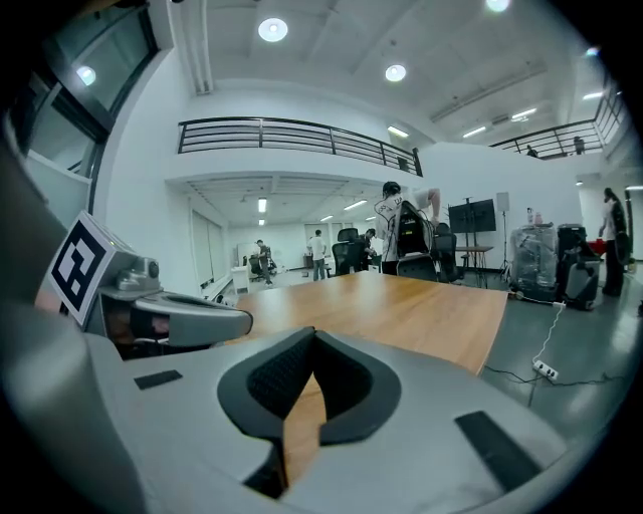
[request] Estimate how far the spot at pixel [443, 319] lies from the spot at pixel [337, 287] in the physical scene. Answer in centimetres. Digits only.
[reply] 56.0
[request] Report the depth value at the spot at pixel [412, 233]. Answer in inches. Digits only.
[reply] 41.7
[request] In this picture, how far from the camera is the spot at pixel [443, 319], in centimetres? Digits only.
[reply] 36.4
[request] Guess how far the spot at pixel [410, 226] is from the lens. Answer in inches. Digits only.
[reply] 41.6
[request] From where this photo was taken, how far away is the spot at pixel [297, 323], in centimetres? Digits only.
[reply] 49.0
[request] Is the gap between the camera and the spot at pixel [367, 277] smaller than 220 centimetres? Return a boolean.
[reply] true
